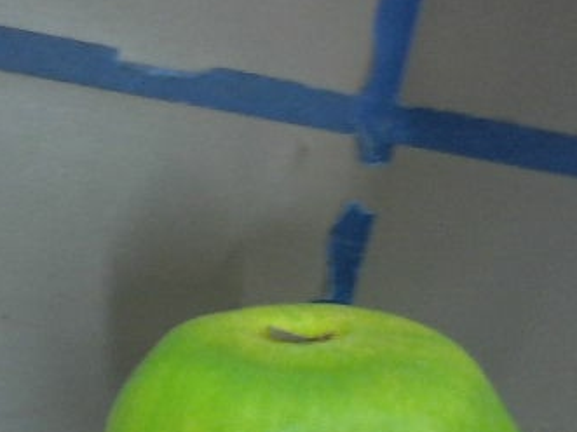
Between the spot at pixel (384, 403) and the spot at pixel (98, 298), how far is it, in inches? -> That's roughly 3.5 in.
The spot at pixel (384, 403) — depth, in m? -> Its depth is about 0.145 m.
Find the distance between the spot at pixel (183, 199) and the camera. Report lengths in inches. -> The camera is 7.8 in from the spot at pixel (183, 199).
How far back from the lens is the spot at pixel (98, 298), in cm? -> Around 20.3 cm.
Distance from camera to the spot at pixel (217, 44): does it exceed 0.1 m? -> yep
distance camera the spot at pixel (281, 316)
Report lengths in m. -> The spot at pixel (281, 316) sits about 0.189 m away.
